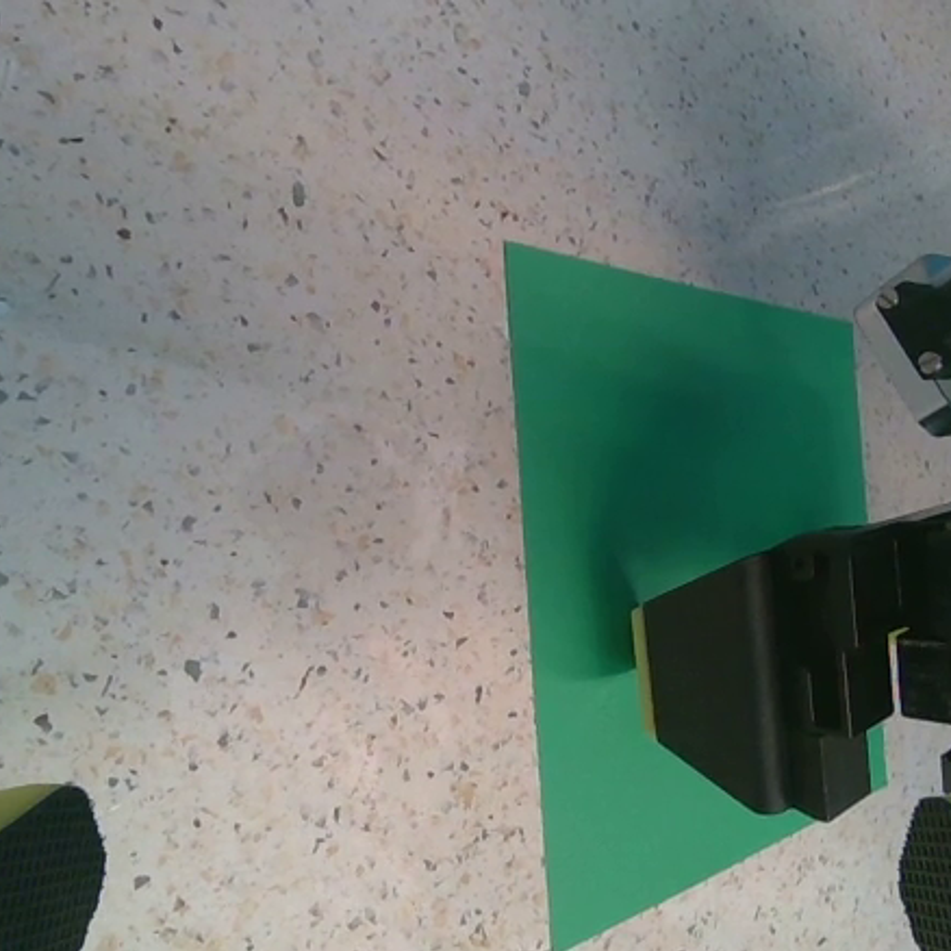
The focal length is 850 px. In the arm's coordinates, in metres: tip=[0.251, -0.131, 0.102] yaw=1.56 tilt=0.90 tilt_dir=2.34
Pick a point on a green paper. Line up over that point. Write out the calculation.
Green paper: pixel (689, 417)
Going straight down, the gripper lands at: (181, 735)
Error right in the picture ≈ 0.161 m
Error up in the picture ≈ 0.087 m
Picture right, in the arm's axes = (cos(yaw), sin(yaw)) = (cos(1.56), sin(1.56)) = (0.011, 1.000)
Picture up, in the arm's axes = (-sin(yaw), cos(yaw)) = (-1.000, 0.011)
Move = error right × picture right + error up × picture up = 0.161 × (0.011, 1.000) + 0.087 × (-1.000, 0.011) = (-0.085, 0.162) m
Goal = tip + move = (0.251, -0.131) + (-0.085, 0.162) = (0.166, 0.031) m
Distance to move = √((-0.085)² + 0.162²) = 0.183 m
Already lined up (within 0.02 m)? 0.183 ≥ 0.02, so no
